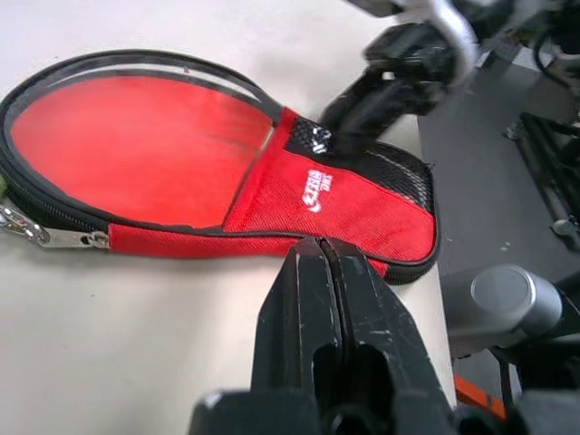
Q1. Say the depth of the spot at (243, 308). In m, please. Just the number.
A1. 0.174

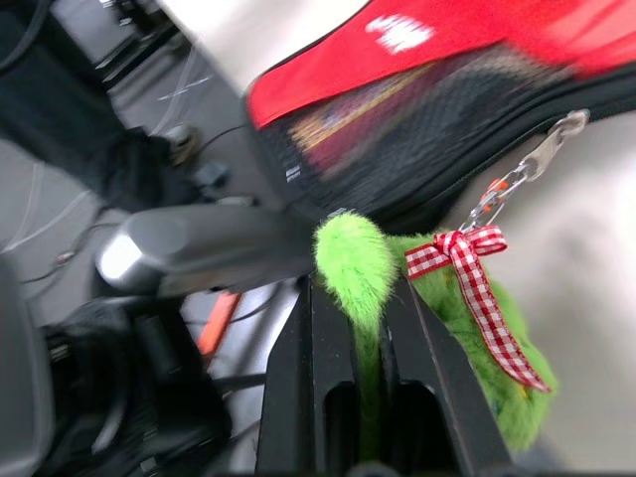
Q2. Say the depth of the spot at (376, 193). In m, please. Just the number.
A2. 0.155

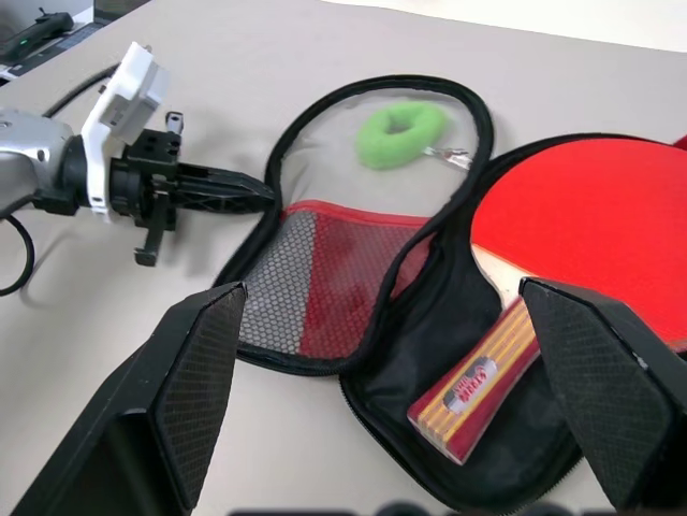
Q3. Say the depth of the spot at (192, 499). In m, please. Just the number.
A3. 0.071

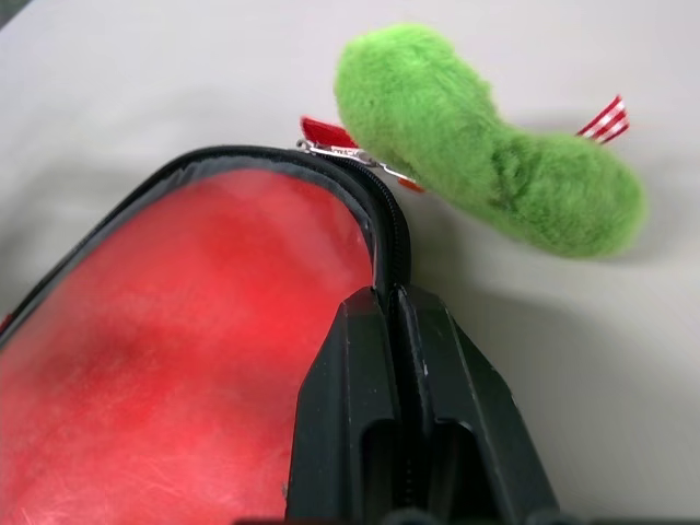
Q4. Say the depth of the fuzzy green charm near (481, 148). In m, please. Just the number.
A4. 0.088

